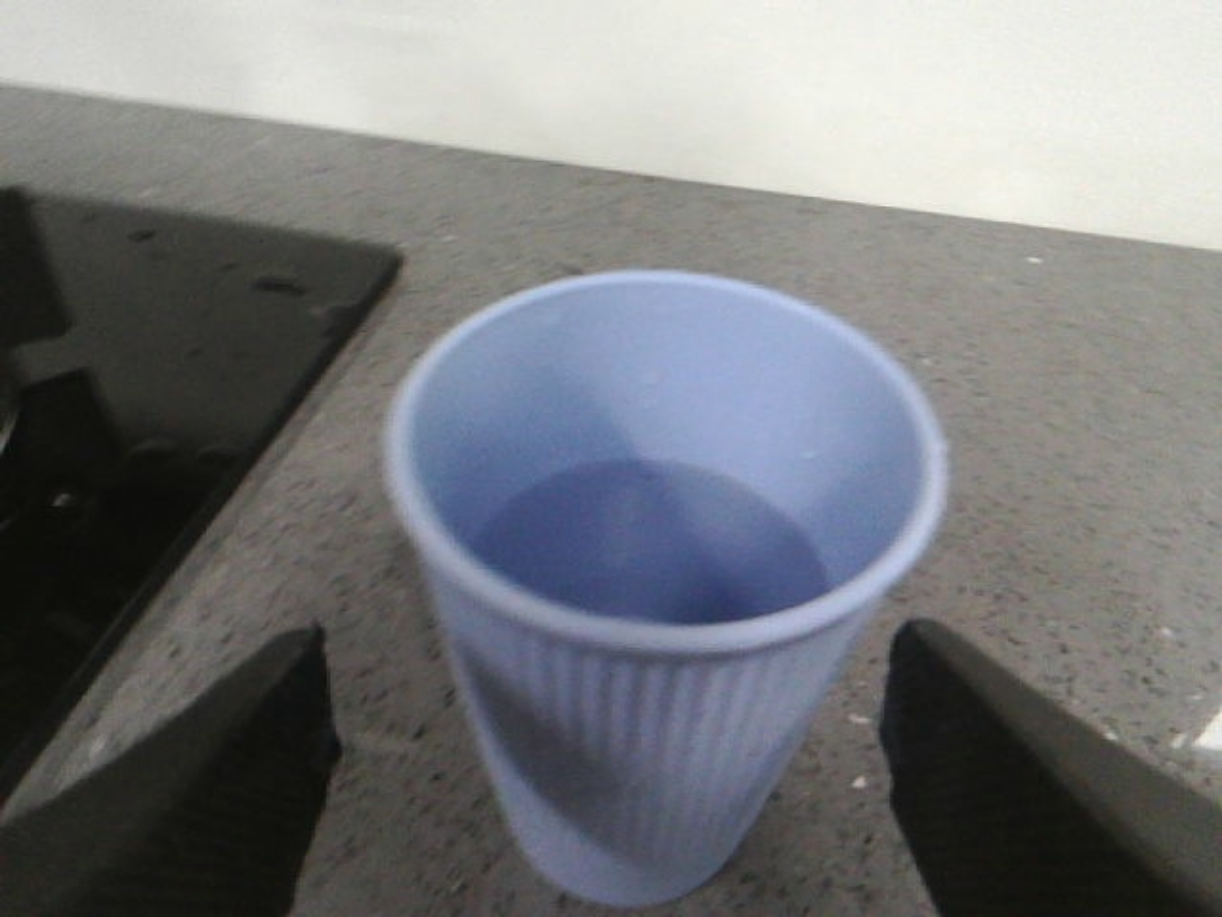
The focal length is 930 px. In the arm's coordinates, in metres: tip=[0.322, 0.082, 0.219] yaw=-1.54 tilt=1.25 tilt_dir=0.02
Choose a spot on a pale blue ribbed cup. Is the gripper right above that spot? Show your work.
Pale blue ribbed cup: pixel (638, 736)
Spot straight below the gripper: (624, 692)
Offset right in the picture ≈ 0.002 m
Offset up in the picture ≈ 0.004 m
Picture right, in the arm's axes = (cos(yaw), sin(yaw)) = (cos(-1.54), sin(-1.54)) = (0.031, -1.000)
Picture up, in the arm's axes = (-sin(yaw), cos(yaw)) = (1.000, 0.031)
Move = offset right × picture right + offset up × picture up = 0.002 × (0.031, -1.000) + 0.004 × (1.000, 0.031) = (0.004, -0.002) m
New position = tip + move = (0.322, 0.082) + (0.004, -0.002) = (0.326, 0.080) m
Length of the move = √(0.004² + (-0.002)²) = 0.004 m
Lined up (within 0.02 m)? 0.004 < 0.02, so yes
